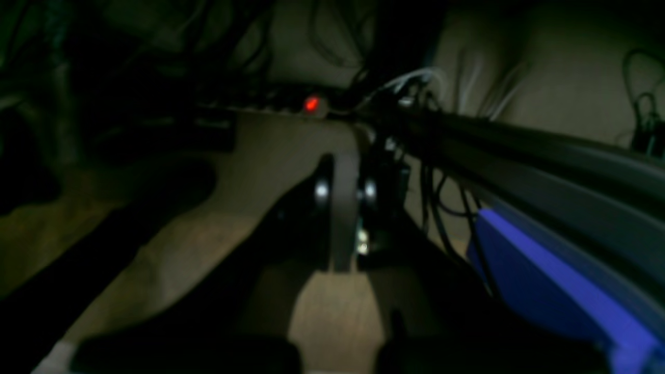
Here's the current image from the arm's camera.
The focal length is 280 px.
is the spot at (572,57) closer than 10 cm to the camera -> no
